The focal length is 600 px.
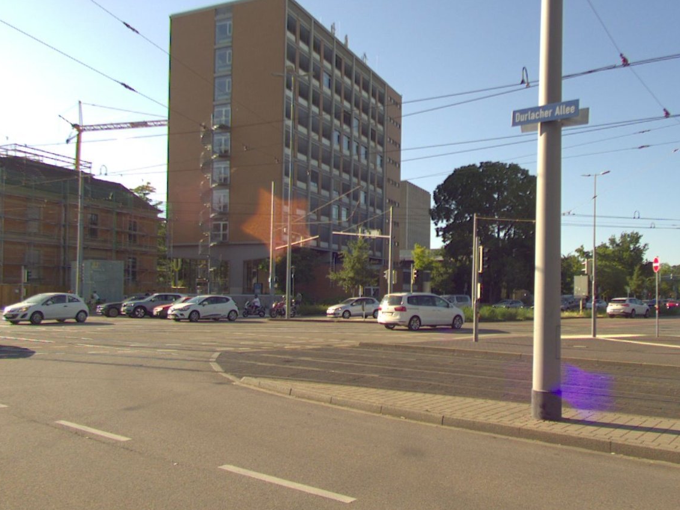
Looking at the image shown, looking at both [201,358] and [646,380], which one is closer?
[646,380]

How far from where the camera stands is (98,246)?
63479 millimetres

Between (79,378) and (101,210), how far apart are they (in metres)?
55.5

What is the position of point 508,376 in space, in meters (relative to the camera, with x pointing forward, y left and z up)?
(12.47, -3.57, -2.49)

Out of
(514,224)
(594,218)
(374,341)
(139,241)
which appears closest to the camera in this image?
(374,341)

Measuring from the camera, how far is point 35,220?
58155 millimetres

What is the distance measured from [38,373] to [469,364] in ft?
31.6

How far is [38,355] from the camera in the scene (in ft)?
50.9

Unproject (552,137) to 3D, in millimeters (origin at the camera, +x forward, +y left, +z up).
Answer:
(7434, -2641, 1413)

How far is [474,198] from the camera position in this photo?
79579mm

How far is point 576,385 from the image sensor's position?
11.3 m

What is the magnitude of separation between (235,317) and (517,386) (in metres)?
25.2

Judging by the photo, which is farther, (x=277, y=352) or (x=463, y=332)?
(x=463, y=332)

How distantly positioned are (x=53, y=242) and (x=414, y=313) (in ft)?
149

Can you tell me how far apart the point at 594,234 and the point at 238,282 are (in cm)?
4327

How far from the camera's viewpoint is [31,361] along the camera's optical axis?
14.3m

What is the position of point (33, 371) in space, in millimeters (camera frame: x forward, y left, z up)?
(12191, 6176, -2306)

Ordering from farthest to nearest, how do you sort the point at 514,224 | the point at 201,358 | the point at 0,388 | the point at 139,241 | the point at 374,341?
the point at 514,224
the point at 139,241
the point at 374,341
the point at 201,358
the point at 0,388

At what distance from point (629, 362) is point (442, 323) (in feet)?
46.0

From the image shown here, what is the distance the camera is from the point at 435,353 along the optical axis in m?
17.3

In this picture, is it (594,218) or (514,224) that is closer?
(594,218)

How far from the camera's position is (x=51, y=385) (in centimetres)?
1039

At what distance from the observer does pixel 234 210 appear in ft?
253
